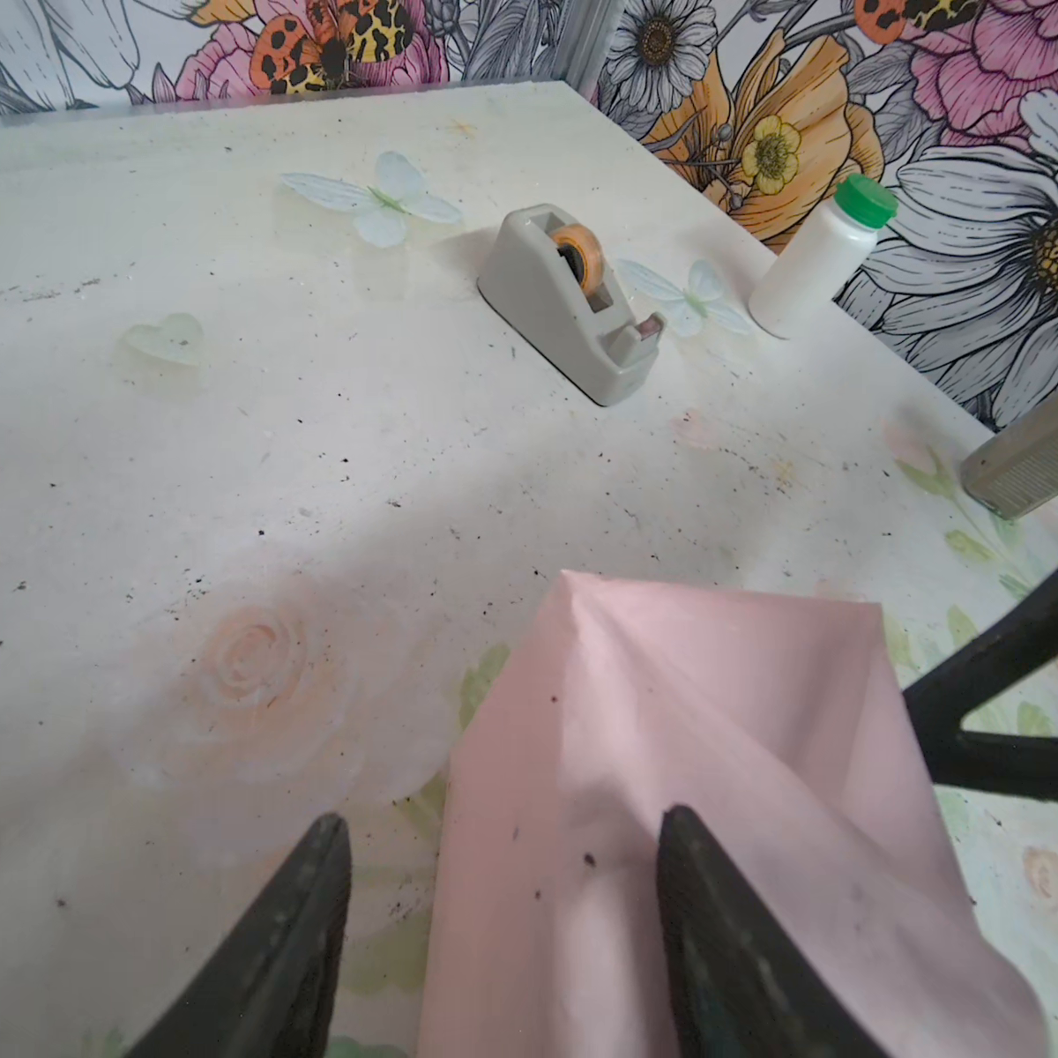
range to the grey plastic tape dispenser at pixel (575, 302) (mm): 345
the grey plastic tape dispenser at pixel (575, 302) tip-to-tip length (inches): 5
